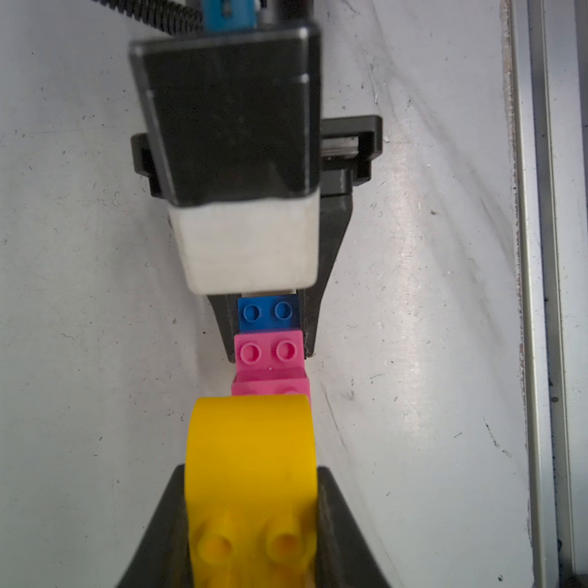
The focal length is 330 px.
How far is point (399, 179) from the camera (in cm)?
20.7
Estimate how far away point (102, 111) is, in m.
0.212
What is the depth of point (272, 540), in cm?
7.6
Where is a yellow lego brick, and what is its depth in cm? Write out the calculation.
Pixel: (252, 444)
Endpoints: (184, 491), (317, 491)
Size in pixels = 317 − 184 = 133 px
True size ≈ 3.1 cm
Distance from the camera = focal length × true size / size in pixels = 330 × 3.1 / 133 = 7.7 cm
